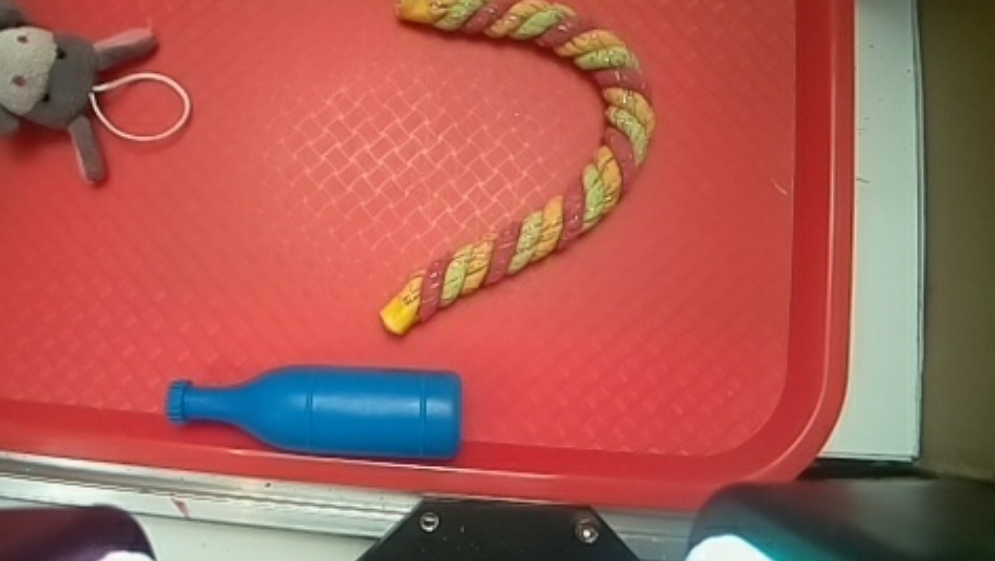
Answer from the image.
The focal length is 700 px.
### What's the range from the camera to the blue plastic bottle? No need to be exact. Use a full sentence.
Relative to the camera, the blue plastic bottle sits at a depth of 253 mm.

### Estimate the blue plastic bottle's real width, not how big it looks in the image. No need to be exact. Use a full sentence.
Edge to edge, the blue plastic bottle spans 31 mm.

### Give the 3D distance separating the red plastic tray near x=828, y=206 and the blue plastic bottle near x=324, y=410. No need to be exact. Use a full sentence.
The straight-line distance between the red plastic tray and the blue plastic bottle is 209 mm.

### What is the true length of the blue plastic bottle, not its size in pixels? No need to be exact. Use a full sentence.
The length of the blue plastic bottle is about 112 mm.

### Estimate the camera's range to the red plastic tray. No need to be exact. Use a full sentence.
The camera's distance to the red plastic tray comes out to 262 mm.

